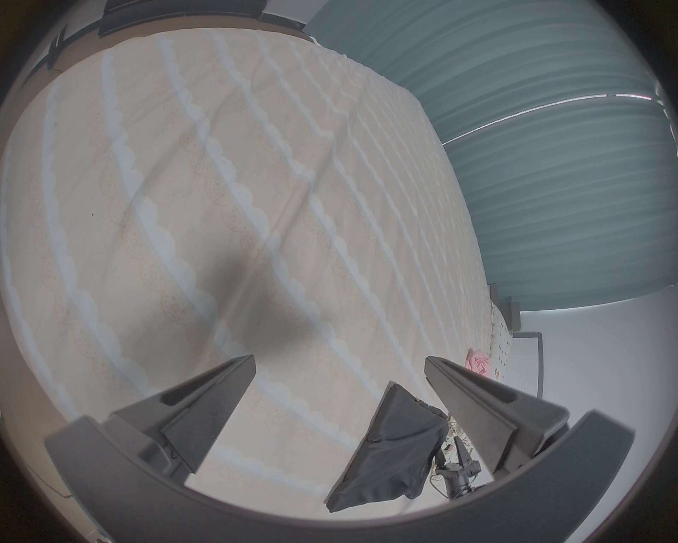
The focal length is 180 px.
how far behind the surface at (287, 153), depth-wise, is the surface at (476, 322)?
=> about 21.2in
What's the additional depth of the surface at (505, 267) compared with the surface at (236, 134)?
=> about 44.4in
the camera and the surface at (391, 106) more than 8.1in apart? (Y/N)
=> Y
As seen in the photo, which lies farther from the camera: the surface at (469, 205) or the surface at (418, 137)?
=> the surface at (469, 205)
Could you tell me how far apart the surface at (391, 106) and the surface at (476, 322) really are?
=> about 36.7in
